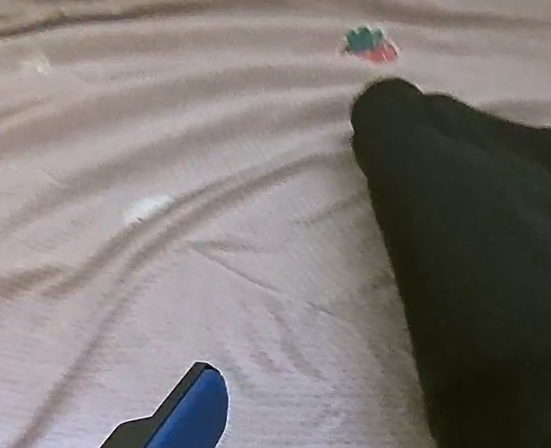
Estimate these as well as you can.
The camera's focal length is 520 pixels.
[request] distance from camera to the point at x=172, y=205? Answer in centimetres.
[reply] Looks like 31.2 cm.
[request] What depth does the camera see the point at x=269, y=172 at? Answer in centimetres.
[reply] Looks like 33.0 cm.
[request] How far from the camera would you say the point at x=66, y=228 is? Answer in centimetres.
[reply] About 30.2 cm from the camera.
